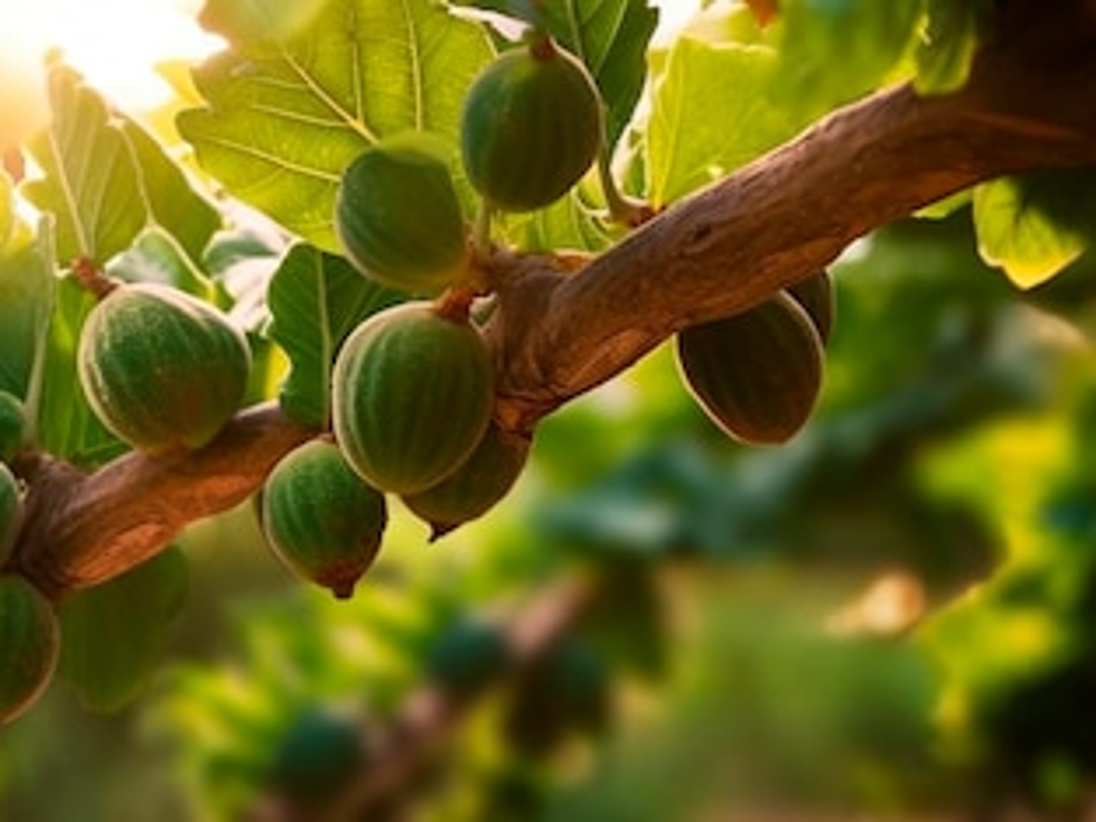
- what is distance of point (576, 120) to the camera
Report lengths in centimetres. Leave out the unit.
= 69.7
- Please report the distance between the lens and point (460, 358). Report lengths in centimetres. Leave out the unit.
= 71.6
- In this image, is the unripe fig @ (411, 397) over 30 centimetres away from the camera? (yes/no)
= Yes
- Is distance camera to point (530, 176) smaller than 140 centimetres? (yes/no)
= Yes
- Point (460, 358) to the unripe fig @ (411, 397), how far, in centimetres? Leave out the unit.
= 1.5
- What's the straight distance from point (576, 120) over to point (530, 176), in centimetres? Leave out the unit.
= 1.4
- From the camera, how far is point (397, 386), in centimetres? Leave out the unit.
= 70.9
